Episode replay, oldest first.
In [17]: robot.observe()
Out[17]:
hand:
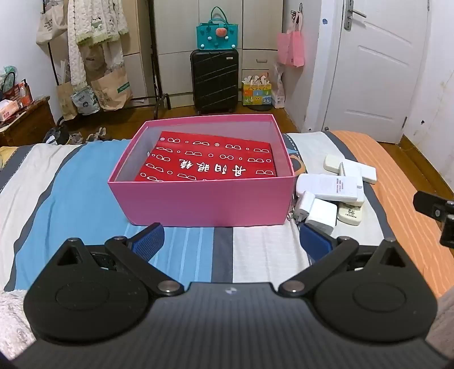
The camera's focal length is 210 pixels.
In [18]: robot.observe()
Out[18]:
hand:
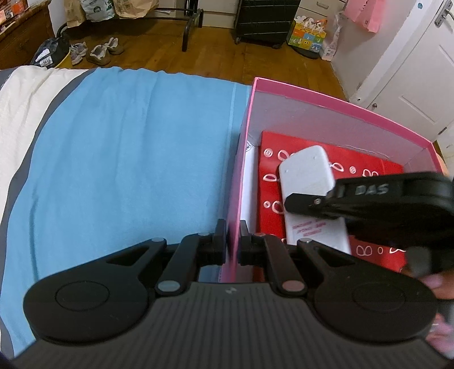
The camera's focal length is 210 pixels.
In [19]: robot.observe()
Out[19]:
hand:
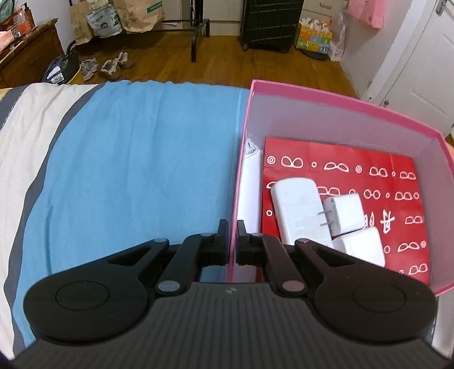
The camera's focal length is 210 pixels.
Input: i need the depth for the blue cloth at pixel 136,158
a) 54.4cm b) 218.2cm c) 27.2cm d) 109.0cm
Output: c)
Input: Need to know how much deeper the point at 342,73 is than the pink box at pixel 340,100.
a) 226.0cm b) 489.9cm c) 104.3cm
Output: c)
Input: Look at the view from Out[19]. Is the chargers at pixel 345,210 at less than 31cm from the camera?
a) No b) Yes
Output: b)
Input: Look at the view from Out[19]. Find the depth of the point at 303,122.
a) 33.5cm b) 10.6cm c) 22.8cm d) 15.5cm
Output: c)
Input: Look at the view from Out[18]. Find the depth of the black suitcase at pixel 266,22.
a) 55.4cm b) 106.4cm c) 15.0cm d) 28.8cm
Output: b)
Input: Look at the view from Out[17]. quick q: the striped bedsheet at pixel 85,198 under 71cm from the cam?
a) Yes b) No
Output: a)
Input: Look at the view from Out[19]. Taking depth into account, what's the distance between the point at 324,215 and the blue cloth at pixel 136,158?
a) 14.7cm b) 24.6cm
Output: b)
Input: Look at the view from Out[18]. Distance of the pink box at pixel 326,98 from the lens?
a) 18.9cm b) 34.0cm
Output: a)
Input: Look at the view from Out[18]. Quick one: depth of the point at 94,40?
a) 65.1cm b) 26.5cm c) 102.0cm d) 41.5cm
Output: c)
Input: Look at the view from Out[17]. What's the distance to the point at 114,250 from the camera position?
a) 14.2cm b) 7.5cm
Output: b)
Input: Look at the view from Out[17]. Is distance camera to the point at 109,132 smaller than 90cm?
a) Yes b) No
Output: b)
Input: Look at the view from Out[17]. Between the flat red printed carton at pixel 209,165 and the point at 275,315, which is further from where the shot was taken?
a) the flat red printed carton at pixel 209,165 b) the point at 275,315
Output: a)
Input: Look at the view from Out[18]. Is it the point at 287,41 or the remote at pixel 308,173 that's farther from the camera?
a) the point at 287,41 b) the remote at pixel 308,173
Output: a)
